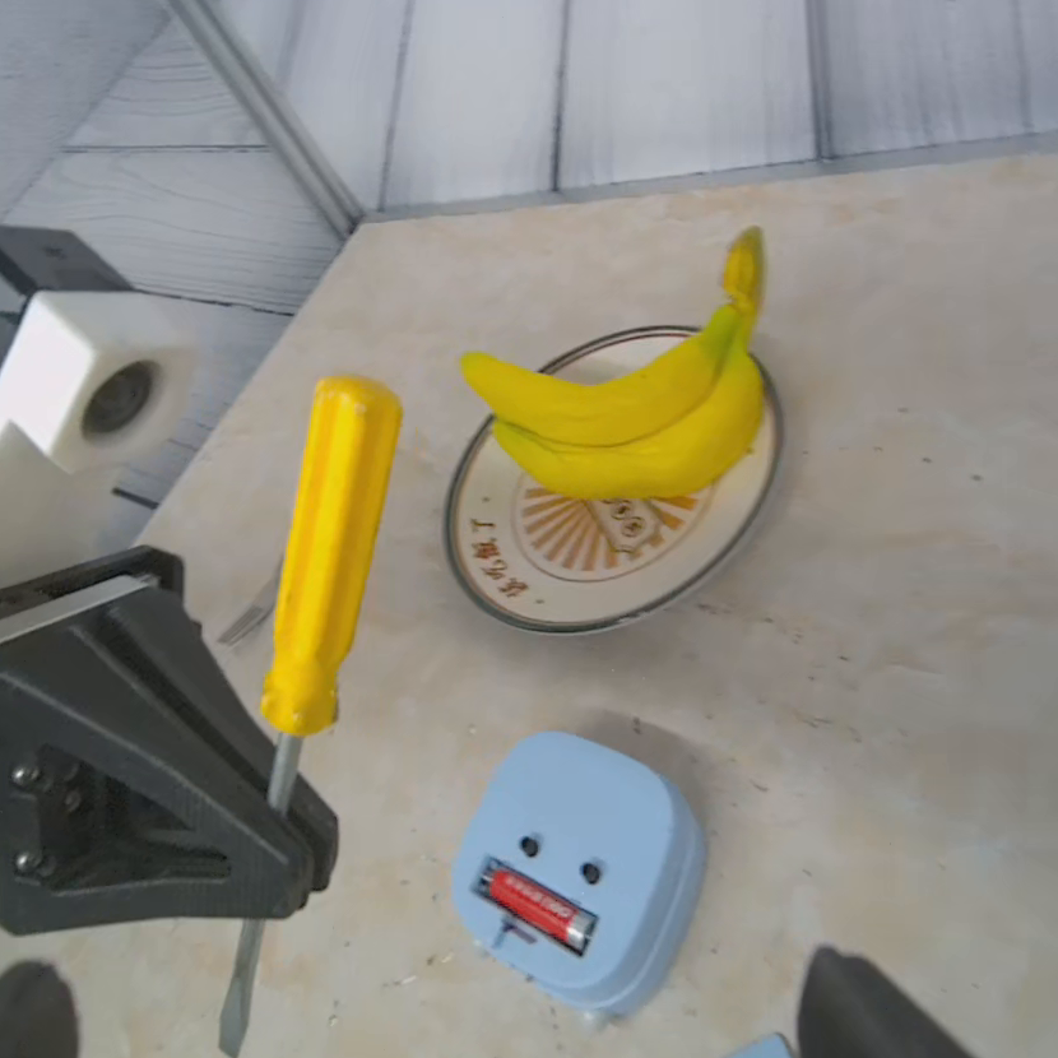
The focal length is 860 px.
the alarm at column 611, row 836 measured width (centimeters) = 9.4
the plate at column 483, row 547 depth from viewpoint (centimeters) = 49.0
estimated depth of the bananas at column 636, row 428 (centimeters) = 43.1
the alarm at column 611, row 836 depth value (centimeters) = 33.7
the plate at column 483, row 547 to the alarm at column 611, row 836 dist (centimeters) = 18.6
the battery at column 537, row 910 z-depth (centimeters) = 33.6
